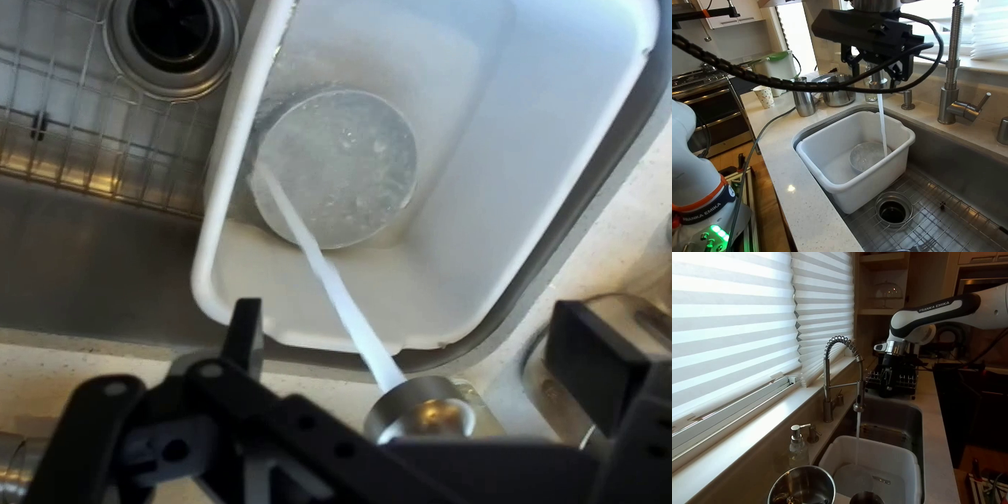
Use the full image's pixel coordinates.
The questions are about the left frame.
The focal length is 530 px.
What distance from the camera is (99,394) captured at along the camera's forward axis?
0.101m

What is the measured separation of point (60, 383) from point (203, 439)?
330 millimetres

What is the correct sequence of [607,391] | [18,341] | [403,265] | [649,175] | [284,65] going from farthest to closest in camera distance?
[403,265], [284,65], [649,175], [18,341], [607,391]

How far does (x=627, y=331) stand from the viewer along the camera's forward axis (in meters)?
0.502

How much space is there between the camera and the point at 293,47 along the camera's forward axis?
0.517 m

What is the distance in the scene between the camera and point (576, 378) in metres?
0.147

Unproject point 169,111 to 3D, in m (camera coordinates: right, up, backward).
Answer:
(-0.171, 0.145, -0.541)

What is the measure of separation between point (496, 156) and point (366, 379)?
264mm

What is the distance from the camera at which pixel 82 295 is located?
0.427 m

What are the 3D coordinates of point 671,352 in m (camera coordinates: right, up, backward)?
(0.288, -0.087, -0.479)

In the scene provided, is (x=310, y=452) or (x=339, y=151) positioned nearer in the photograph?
(x=310, y=452)

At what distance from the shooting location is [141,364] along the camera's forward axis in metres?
0.402

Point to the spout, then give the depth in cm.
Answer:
(418, 412), 24.7 cm

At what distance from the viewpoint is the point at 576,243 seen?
50.0cm

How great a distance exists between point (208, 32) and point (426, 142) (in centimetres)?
26.1

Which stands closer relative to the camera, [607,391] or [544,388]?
[607,391]

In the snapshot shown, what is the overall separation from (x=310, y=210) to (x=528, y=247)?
218 millimetres

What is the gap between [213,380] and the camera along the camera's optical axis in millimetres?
109
